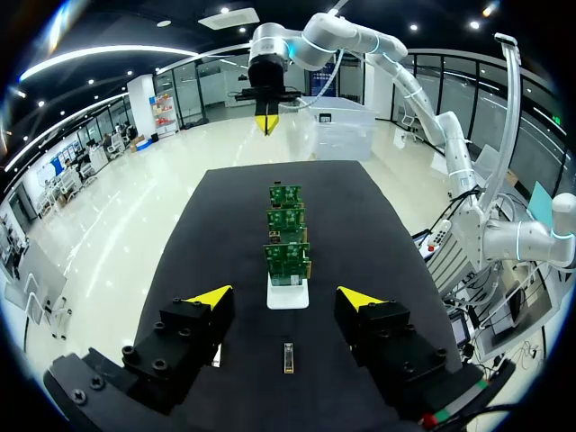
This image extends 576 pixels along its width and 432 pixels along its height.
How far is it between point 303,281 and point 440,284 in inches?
27.19

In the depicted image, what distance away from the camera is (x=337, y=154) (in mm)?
2518

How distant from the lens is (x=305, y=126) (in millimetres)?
2629

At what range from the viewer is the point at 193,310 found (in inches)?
2.60

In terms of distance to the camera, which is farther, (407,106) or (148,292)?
(407,106)

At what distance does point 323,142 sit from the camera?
2.361m

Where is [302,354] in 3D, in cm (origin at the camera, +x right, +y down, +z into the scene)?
(2.2, 23.0, 26.3)

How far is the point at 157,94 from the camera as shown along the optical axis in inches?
159.42

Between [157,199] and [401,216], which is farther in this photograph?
[157,199]

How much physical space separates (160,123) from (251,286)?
653.8cm

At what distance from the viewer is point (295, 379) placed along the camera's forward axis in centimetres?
22.7

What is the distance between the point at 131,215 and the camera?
191.1 centimetres

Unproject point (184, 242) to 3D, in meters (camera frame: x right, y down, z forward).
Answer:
(-0.291, 0.065, 0.466)

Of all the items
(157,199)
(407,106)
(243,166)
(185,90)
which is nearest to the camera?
(243,166)

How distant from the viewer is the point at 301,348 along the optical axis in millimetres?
271

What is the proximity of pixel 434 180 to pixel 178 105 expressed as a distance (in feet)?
22.744

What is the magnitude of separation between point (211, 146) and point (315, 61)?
12.003ft

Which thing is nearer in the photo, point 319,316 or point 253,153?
point 319,316

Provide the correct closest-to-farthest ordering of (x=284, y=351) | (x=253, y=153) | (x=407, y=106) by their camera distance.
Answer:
(x=284, y=351), (x=253, y=153), (x=407, y=106)

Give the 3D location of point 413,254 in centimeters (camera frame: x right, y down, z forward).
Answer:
(31.7, 9.0, 40.5)

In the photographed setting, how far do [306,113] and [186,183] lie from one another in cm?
198.8

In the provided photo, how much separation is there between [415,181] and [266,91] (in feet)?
8.882

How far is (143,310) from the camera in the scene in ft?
0.984
